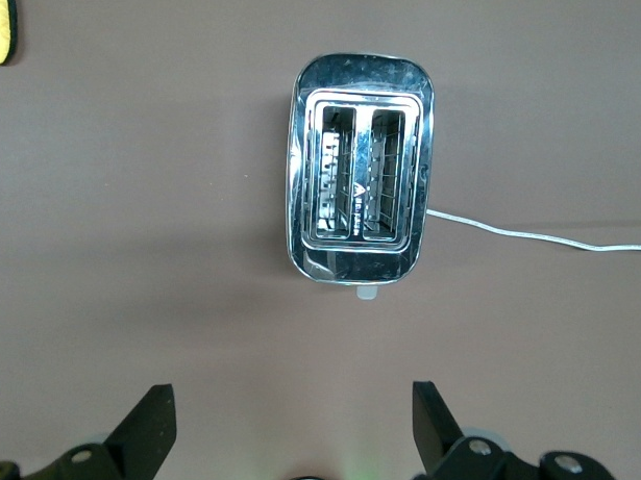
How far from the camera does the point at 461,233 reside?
0.631 meters

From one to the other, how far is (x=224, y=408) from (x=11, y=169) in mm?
495

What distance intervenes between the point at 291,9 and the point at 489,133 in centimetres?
34.1

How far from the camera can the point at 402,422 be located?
68.5 cm

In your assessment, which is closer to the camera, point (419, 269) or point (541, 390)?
point (419, 269)

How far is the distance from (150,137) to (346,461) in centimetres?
62.2

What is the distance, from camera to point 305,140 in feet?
1.404

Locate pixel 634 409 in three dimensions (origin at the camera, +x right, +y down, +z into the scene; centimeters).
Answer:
(54.6, 29.6, 69.4)

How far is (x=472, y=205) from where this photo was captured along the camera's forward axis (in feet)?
2.047

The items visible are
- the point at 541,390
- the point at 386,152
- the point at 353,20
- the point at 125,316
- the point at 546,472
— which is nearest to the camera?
the point at 546,472

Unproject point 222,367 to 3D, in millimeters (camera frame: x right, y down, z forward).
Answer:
(-161, 209, 658)

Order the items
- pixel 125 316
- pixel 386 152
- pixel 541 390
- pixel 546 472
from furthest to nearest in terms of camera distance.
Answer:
pixel 541 390
pixel 125 316
pixel 386 152
pixel 546 472

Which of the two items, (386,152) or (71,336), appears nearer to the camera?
(386,152)

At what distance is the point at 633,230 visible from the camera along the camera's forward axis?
2.093 ft

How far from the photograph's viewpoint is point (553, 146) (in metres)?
0.612

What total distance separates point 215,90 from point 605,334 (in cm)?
73.8

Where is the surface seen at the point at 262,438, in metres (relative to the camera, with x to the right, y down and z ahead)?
(-0.100, 0.340, 0.683)

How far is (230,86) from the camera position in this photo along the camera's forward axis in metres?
0.584

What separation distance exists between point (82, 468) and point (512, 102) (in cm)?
66.2

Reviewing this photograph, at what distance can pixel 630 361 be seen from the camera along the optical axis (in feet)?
2.225

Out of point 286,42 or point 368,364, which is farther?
point 368,364

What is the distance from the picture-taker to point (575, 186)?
2.046 ft

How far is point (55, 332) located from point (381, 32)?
0.682m
